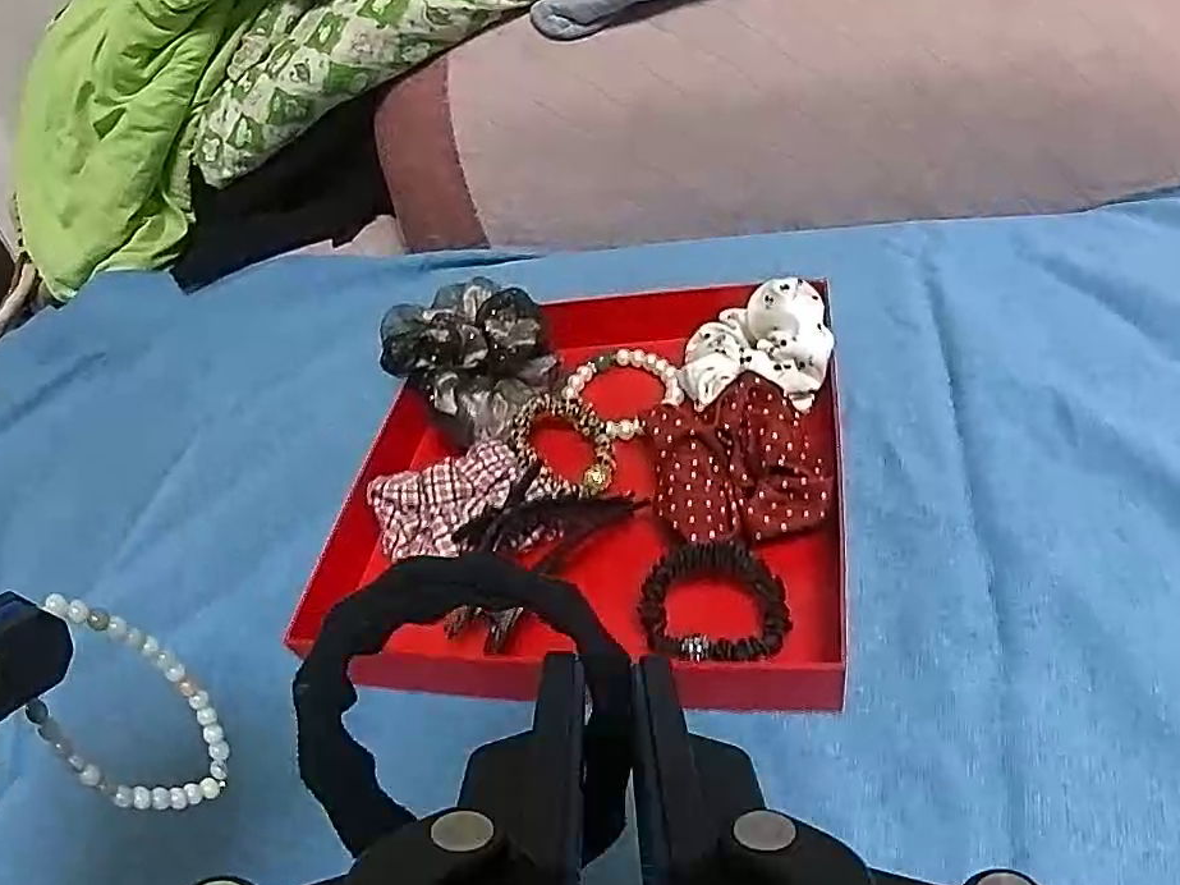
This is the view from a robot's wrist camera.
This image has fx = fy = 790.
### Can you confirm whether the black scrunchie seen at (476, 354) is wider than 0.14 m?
No.

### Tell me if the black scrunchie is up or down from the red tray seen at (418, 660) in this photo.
up

